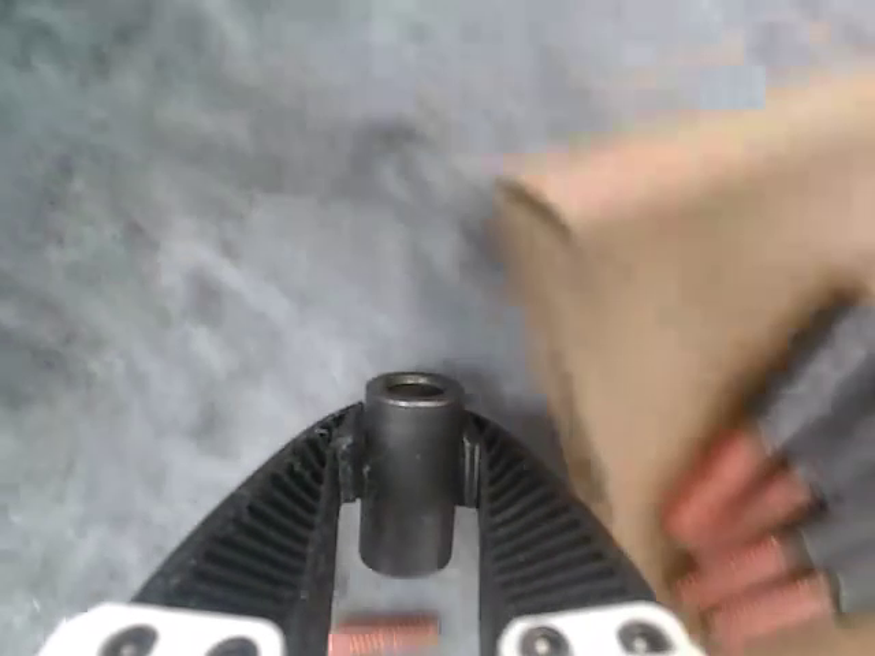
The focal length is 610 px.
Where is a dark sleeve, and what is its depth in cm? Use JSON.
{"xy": [408, 480], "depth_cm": 11.6}
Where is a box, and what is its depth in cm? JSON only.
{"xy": [655, 330], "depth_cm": 14.3}
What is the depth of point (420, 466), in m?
0.12
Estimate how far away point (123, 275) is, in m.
0.12
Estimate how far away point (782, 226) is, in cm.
14.1
